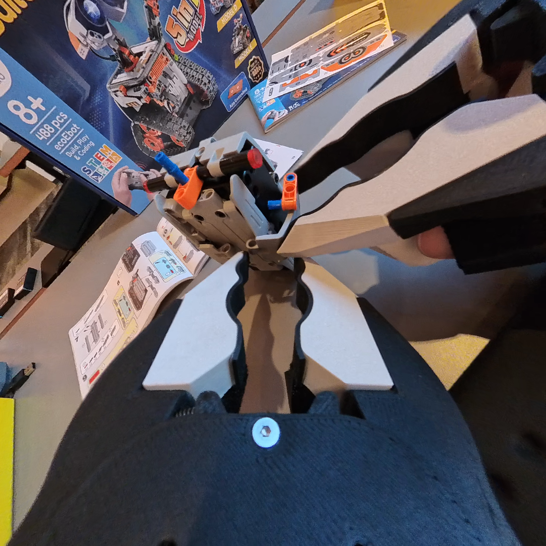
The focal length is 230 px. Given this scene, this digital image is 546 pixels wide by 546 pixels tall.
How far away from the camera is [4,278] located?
9.078 feet

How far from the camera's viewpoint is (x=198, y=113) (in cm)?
34.0

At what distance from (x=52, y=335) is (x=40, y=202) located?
460.6cm

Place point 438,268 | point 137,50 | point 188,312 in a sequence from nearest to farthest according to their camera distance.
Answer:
point 188,312 → point 438,268 → point 137,50

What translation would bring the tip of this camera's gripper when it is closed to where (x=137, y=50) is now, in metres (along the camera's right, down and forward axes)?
(-0.156, -0.244, 0.113)

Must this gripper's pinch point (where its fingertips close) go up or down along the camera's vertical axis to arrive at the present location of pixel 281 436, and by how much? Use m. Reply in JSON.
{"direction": "down", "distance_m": 0.050}

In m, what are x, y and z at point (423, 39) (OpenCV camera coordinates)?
(0.064, -0.099, 0.097)

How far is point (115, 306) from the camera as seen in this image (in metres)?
0.286

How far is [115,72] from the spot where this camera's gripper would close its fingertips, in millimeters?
304

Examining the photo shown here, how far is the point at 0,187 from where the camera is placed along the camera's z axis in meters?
3.619

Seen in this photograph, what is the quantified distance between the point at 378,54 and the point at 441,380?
0.344 metres

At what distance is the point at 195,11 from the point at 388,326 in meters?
0.411

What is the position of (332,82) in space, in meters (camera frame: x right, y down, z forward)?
(0.073, -0.236, 0.284)

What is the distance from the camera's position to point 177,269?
0.255 metres

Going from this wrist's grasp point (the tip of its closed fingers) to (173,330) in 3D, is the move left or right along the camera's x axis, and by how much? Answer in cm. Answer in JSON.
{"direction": "left", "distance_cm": 3.4}

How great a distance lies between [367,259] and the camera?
0.176 metres

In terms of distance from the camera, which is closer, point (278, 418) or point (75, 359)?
point (278, 418)

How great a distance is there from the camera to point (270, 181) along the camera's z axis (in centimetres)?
13.3

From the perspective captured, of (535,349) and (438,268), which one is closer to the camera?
(535,349)

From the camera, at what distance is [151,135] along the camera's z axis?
12.56 inches

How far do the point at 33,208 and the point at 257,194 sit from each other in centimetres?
504.8

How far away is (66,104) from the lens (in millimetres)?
255

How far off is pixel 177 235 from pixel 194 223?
166 mm

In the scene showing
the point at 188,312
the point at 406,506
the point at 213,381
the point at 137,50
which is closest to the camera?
the point at 406,506

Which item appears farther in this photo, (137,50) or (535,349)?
(137,50)

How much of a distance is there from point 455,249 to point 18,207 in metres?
5.519

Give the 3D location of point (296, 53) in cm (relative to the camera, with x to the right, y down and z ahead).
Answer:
(3.6, -34.2, 35.6)
